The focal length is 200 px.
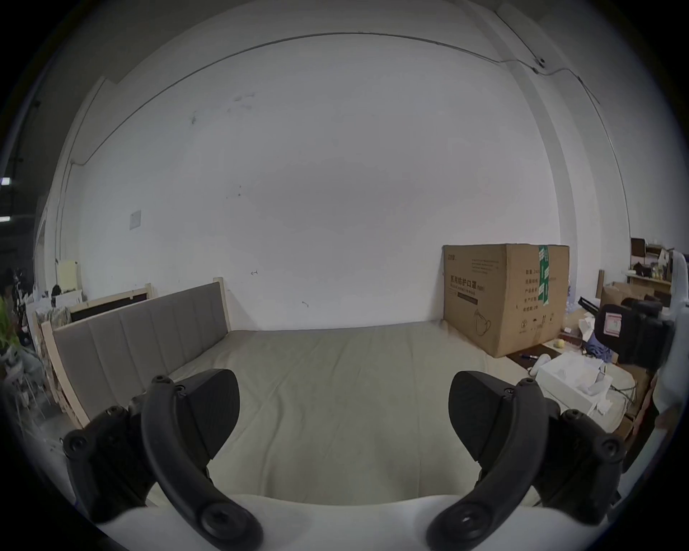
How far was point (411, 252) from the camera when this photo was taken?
125.6cm

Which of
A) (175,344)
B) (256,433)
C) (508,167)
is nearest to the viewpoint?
(256,433)

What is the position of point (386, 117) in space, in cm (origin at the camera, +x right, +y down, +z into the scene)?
(29.5, -112.4, 114.0)

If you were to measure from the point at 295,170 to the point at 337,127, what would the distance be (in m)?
0.429

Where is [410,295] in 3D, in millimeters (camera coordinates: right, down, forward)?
(430, 128, 1286)

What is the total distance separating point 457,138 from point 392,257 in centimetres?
105.5

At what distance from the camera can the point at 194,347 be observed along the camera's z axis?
2.851 feet

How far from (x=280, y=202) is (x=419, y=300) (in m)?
1.117

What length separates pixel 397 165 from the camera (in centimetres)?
118.9

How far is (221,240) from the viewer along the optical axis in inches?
49.36

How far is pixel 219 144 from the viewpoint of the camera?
1.169 metres

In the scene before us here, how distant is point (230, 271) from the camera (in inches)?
50.27

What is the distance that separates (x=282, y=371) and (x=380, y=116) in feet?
5.426

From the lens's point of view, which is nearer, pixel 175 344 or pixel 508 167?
pixel 175 344

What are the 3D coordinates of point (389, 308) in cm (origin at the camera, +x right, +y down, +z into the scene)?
(29.0, 21.1, 129.5)

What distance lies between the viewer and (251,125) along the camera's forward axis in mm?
1154

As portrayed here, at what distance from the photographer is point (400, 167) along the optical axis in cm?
118.9

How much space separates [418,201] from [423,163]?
289 millimetres

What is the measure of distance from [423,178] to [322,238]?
785mm

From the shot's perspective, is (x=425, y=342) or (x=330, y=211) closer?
(x=425, y=342)

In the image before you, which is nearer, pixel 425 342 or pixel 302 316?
pixel 425 342

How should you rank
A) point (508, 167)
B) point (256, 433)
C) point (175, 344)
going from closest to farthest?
point (256, 433) → point (175, 344) → point (508, 167)

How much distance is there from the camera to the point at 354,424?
478 mm
